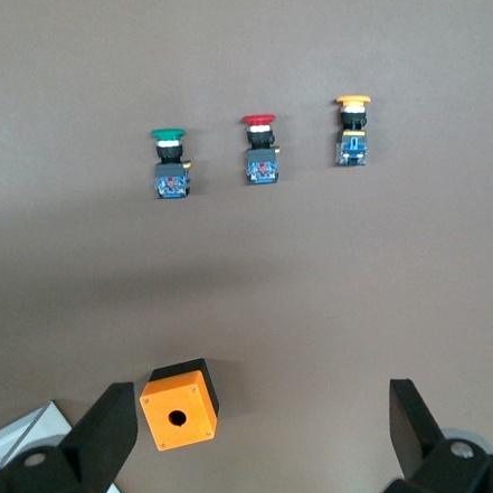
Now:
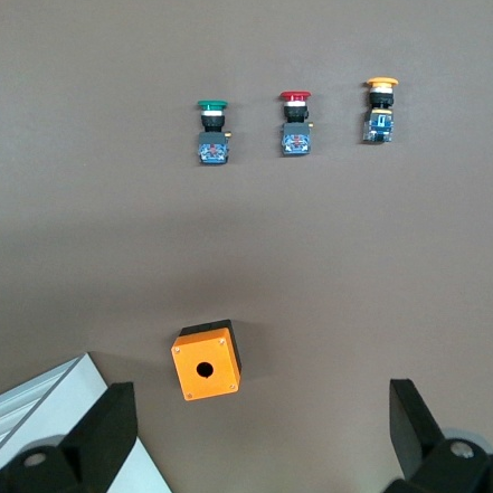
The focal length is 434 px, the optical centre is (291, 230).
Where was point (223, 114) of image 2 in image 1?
[180, 143]
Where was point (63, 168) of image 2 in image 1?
[9, 208]
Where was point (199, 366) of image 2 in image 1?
[171, 414]
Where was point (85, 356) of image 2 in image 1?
[51, 404]
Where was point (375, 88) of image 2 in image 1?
[346, 107]
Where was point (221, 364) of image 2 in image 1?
[195, 412]
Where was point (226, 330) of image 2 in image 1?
[198, 373]
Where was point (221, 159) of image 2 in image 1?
[181, 192]
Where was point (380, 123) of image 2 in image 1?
[353, 146]
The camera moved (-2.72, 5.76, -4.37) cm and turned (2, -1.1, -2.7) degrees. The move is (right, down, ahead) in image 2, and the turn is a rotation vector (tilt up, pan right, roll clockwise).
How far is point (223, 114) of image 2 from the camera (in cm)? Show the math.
In image 1: (180, 143)
Lens distortion: small
Corrected for the turn = (180, 143) rotated by (-2, 1.1, 2.7) degrees = (193, 154)
Disparity in y = 154 - 114 = 40 px
Pixels from centre = 154 - 230 = -76 px
Depth = (focal length · move down - pixels from centre · move ahead) / disparity = (434 · 5.76 - (-76) · (-4.37)) / 40 = (2499.84 - 332.12) / 40 = 2167.72 / 40 = 54.2 cm
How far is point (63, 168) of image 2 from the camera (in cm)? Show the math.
In image 1: (9, 208)
Lens distortion: small
Corrected for the turn = (9, 208) rotated by (-2, 1.1, 2.7) degrees = (22, 210)
Disparity in y = 210 - 168 = 42 px
Pixels from centre = 210 - 230 = -20 px
Depth = (focal length · move down - pixels from centre · move ahead) / disparity = (434 · 5.76 - (-20) · (-4.37)) / 42 = (2499.84 - 87.4) / 42 = 2412.44 / 42 = 57.4 cm
